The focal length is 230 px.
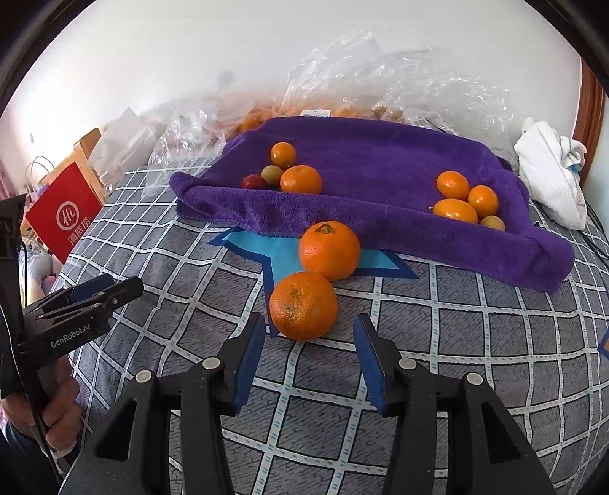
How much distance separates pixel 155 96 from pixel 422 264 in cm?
73.6

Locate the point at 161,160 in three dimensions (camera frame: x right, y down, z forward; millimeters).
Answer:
(-252, -169, 316)

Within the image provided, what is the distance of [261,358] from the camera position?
13.3cm

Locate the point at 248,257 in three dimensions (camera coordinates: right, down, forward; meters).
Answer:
(-0.050, -0.002, 0.191)

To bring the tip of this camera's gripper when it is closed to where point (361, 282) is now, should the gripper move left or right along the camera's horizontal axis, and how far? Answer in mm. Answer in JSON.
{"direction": "right", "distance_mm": 36}

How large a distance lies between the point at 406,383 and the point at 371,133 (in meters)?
0.318

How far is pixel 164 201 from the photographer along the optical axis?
268mm

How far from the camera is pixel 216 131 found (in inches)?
12.38

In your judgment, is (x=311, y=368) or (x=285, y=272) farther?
(x=285, y=272)

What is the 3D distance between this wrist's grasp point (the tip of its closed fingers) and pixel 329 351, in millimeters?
22

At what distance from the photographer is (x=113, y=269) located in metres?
0.197

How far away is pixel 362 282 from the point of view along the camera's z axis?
0.541 feet

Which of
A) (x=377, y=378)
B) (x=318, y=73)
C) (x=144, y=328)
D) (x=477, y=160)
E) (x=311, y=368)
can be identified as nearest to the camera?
(x=377, y=378)

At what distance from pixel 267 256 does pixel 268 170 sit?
10.0 cm

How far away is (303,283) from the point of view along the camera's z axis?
0.133 meters

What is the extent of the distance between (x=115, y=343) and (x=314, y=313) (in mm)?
172

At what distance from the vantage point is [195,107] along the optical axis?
1.080 feet

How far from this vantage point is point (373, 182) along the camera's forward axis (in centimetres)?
23.5

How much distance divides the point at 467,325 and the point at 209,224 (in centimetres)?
24.7

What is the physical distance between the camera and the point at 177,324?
0.150m

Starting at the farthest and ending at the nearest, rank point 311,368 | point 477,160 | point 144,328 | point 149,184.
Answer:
point 149,184 > point 477,160 > point 144,328 > point 311,368

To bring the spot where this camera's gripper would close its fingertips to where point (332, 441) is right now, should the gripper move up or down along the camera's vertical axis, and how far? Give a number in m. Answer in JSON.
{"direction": "down", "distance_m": 0.062}

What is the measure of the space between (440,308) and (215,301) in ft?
0.534

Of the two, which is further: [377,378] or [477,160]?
[477,160]

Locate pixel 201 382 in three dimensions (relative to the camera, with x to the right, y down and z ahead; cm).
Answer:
(-3.5, 4.0, 6.4)

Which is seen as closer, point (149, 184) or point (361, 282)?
point (361, 282)

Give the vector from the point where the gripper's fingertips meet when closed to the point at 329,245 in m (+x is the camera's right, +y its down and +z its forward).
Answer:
(0.011, -0.045, 0.019)
